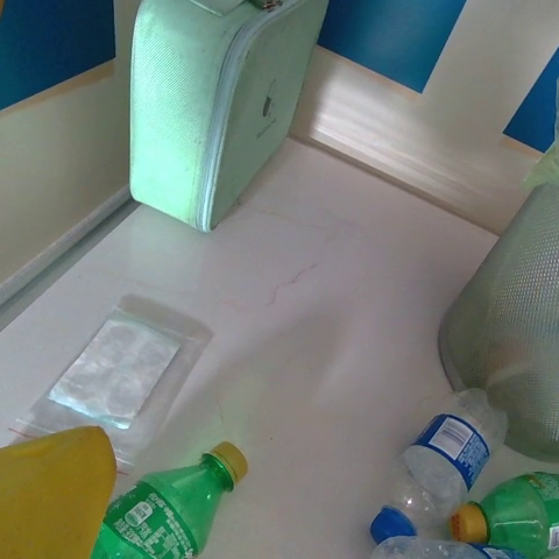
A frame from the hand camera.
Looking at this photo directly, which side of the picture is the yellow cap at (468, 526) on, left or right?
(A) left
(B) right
B
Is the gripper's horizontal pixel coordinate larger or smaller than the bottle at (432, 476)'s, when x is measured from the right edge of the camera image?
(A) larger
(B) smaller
A
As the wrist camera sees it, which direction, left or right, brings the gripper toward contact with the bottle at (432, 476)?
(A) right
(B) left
A
